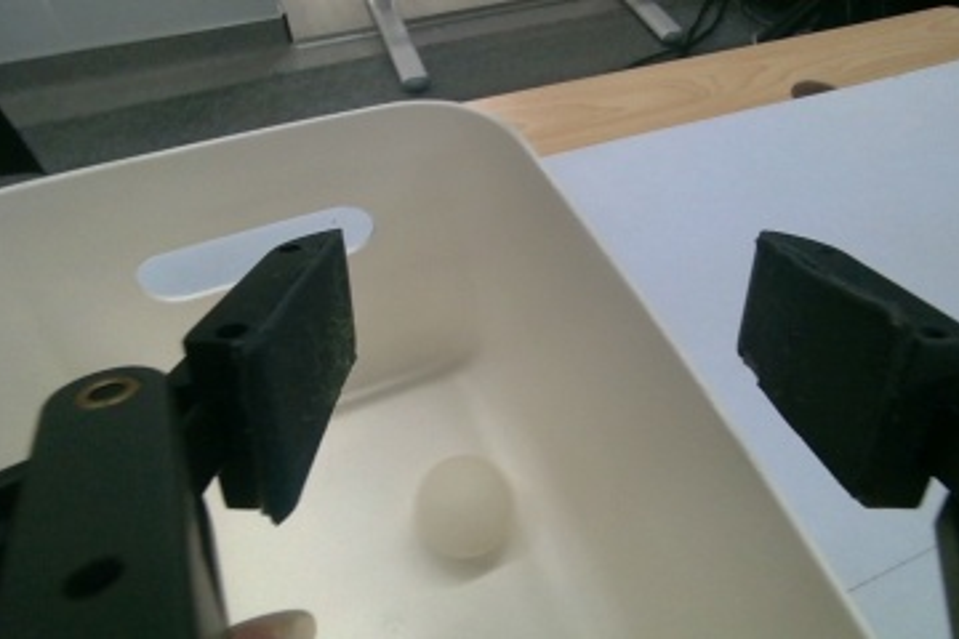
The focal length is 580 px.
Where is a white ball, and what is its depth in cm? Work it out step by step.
Location: (462, 504)
Endpoints: (464, 456), (464, 557)
Span in the image = 557 - 456 = 101 px
Real span ~ 4.4 cm
Depth = focal length * real span / span in the image = 580 * 4.4 / 101 = 25.3 cm
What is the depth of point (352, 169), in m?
0.20
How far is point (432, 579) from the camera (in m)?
0.24
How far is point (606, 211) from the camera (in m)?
0.37
